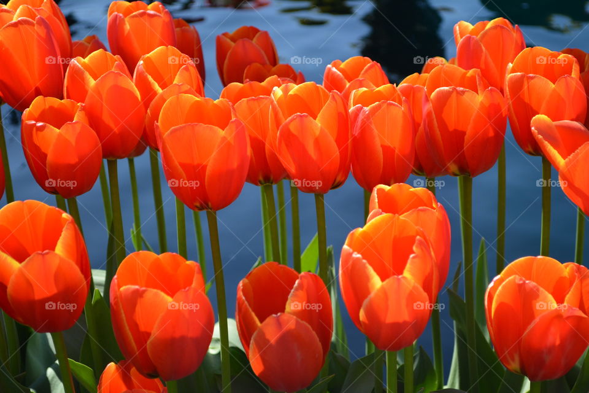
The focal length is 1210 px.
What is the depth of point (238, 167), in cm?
66.0
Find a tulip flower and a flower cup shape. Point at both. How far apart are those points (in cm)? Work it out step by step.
Tulip flower: at (161, 314), depth: about 59.8 cm
Flower cup shape: at (388, 280), depth: about 58.4 cm
Difference across the image: about 11.2 cm
Depth difference = 59.8 - 58.4 = 1.4 cm
Straight-line distance = sqrt(difference across the image^2 + depth difference^2) = sqrt(11.2^2 + 1.4^2) = 11.3 cm
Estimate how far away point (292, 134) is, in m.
0.67
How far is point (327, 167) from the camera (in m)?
0.68
